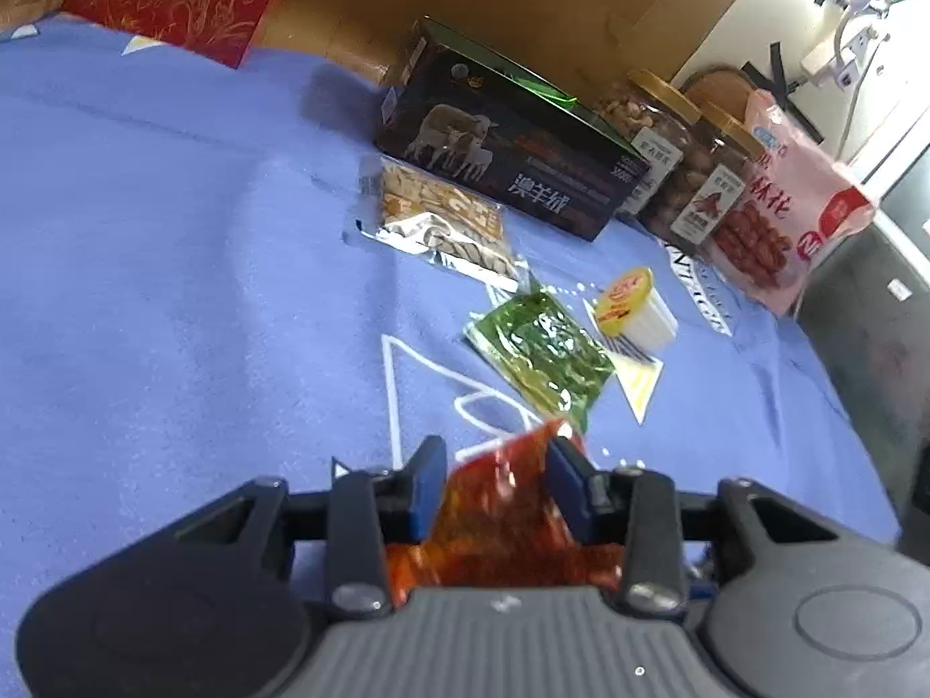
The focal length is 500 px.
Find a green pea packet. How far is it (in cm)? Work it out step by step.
Location: (528, 335)
Edge pixels: (497, 307), (594, 401)
Apparent size = √((594 - 497)² + (401 - 307)²) = 135 px
True size ≈ 6.7 cm
Depth = focal length × true size / apparent size = 500 × 6.7 / 135 = 24.8 cm
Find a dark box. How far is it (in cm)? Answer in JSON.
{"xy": [469, 115], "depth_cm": 30.3}
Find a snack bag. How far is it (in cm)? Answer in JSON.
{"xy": [800, 203], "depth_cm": 52.6}
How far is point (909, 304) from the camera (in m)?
0.57
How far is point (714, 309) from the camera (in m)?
0.48
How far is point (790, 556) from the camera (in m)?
0.06
